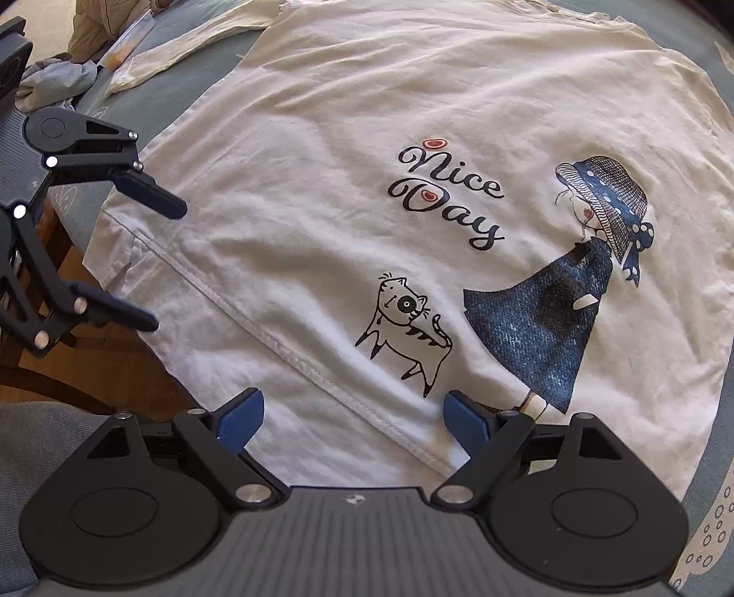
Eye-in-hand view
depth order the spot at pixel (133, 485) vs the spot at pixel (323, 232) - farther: The spot at pixel (323, 232).
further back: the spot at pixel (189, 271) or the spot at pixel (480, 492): The spot at pixel (189, 271).
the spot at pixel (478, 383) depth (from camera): 15 centimetres.
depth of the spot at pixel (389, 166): 19 centimetres.
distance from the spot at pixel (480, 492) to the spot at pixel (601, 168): 21 centimetres.
